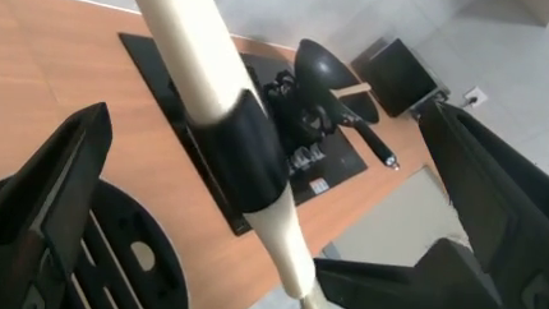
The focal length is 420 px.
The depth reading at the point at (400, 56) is 1.7 meters.
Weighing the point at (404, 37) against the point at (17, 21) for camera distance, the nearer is the point at (17, 21).
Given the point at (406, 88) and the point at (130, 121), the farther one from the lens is the point at (406, 88).
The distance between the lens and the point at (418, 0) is 1.5 meters.
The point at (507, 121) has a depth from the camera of 1.8 meters.
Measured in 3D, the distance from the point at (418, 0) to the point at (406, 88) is 0.3 meters.
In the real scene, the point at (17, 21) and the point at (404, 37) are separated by 1.6 meters, point to point.
